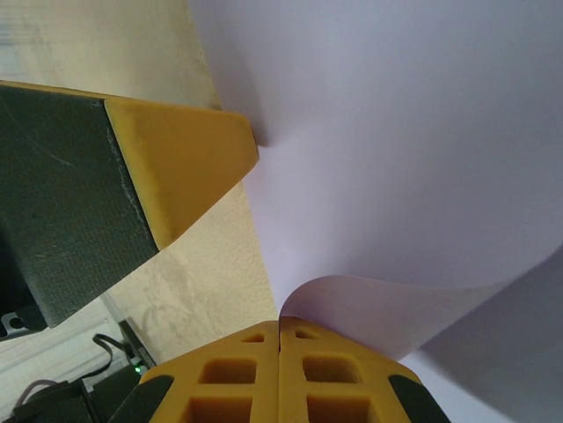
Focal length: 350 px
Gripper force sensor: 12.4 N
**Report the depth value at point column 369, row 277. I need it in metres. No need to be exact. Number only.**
0.09

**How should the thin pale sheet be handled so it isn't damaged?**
Hold it gently by its edge and move it slowly so it doesn't crease or tear.

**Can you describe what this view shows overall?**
A large, pale lavender sheet covers the right side of a light tan surface, with part of it curling up near the yellow gripper fingers at the bottom. Another yellow part with a dark textured pad reaches in from the left. Some dark equipment with cables and a small green light is in the lower left corner.

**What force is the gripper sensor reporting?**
12.4 N

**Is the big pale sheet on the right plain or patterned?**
Plain

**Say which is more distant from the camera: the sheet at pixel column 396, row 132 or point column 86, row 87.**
point column 86, row 87

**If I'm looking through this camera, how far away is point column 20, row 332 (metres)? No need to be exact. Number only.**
0.09

